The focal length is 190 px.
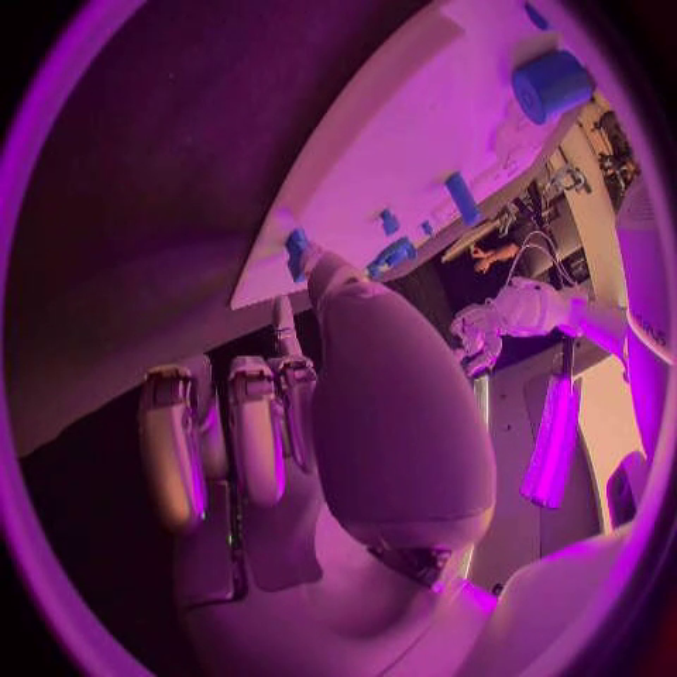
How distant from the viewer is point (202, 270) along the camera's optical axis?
0.112m

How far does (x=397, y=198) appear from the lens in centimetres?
12.5

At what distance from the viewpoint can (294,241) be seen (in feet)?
0.400

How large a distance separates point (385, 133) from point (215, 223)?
0.095m

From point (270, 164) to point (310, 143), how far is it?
0.071 ft

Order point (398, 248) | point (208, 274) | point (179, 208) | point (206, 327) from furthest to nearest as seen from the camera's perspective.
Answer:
point (398, 248) → point (206, 327) → point (208, 274) → point (179, 208)

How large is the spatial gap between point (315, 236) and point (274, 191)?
0.044m

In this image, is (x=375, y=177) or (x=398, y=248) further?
(x=398, y=248)

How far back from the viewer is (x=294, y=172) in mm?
84

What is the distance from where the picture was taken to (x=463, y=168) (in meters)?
0.117

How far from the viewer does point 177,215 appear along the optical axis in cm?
6.6

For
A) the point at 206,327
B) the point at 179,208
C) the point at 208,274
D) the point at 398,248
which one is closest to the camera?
the point at 179,208

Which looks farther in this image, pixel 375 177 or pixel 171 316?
pixel 171 316

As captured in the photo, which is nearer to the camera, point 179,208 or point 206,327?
point 179,208

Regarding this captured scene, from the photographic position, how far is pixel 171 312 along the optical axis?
12.4cm

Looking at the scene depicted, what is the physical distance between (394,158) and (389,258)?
0.713ft

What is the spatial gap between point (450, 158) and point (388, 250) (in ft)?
0.579

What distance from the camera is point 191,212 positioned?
71mm

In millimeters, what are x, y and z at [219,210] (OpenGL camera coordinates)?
(-61, 55, -82)

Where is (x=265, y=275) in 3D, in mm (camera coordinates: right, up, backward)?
(-60, 45, -161)

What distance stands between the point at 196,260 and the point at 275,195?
61 millimetres

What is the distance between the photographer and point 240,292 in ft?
0.526

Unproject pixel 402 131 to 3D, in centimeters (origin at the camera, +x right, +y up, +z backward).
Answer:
(3.2, 7.8, -6.5)
